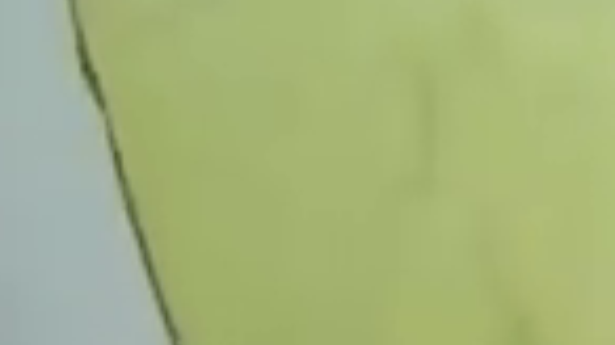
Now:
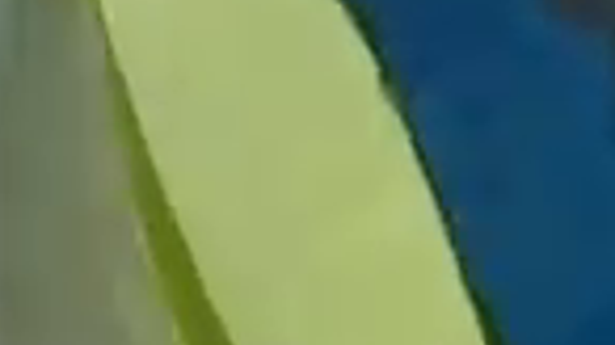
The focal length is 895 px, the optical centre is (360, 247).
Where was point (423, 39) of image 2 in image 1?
out of view
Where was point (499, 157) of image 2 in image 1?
out of view
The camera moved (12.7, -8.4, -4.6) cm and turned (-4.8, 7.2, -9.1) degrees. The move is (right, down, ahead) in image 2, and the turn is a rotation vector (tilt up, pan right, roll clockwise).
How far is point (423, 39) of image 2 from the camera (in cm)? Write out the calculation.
Same point in image 1: out of view, so can't triangulate
Estimated depth ≈ 35.0 cm
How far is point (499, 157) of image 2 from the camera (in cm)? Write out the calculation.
Same point in image 1: out of view, so can't triangulate
Estimated depth ≈ 33.0 cm
